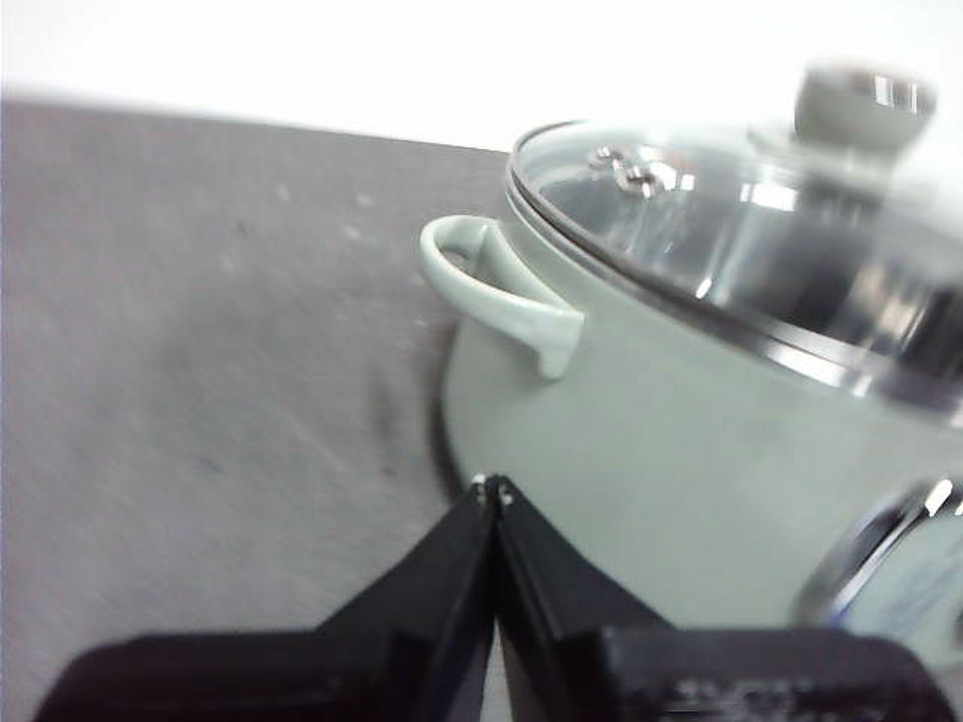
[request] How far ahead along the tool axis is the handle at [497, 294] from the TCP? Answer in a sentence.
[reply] The approach depth from the fingertips to the handle at [497, 294] is about 79mm.
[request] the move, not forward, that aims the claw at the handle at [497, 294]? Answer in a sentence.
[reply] For the TCP to aim directly at the handle at [497, 294], the required in-plane correction is 1mm right and 21mm up.
